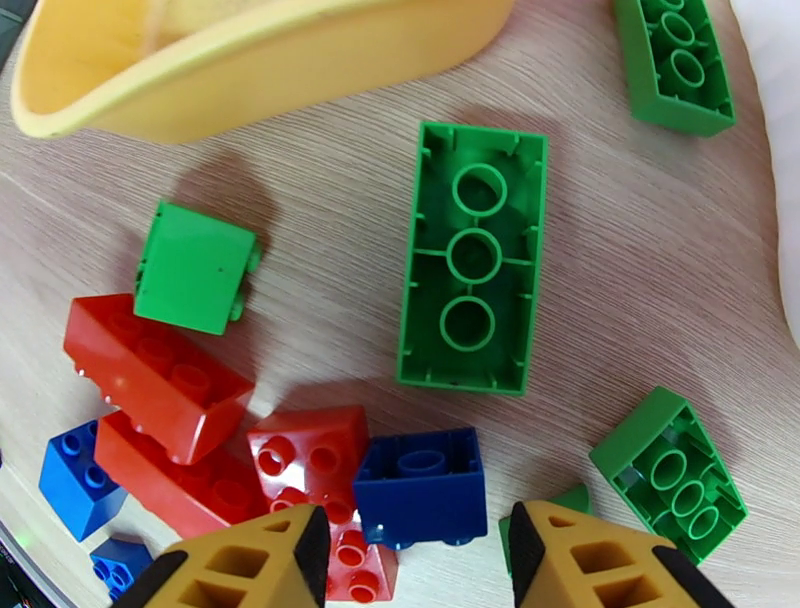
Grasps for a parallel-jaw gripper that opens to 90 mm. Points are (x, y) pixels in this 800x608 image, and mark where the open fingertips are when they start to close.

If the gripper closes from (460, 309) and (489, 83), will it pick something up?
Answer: No

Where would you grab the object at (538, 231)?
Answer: [[371, 248], [567, 269]]

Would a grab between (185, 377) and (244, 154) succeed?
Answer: No

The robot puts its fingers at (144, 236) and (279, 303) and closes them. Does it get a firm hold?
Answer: Yes

